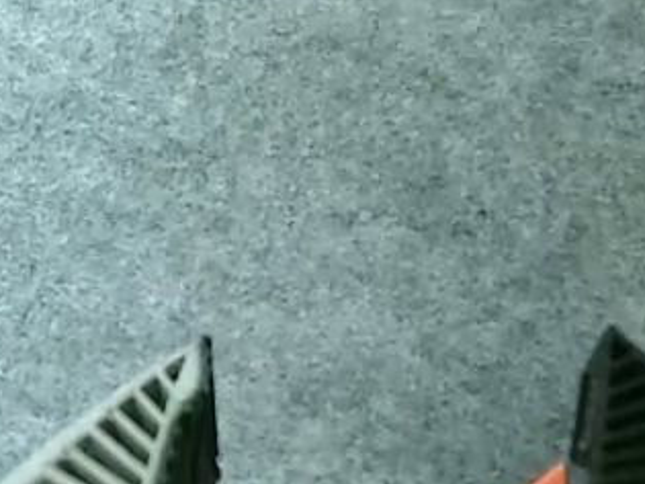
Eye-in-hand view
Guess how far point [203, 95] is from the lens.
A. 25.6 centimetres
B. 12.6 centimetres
A

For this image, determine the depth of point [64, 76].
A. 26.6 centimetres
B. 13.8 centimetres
A

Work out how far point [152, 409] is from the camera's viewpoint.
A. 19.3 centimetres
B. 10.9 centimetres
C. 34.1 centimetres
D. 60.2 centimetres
B

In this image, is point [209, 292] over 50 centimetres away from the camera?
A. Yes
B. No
B

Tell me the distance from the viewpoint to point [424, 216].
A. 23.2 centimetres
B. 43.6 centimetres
A

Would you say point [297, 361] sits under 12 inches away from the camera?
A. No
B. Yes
B

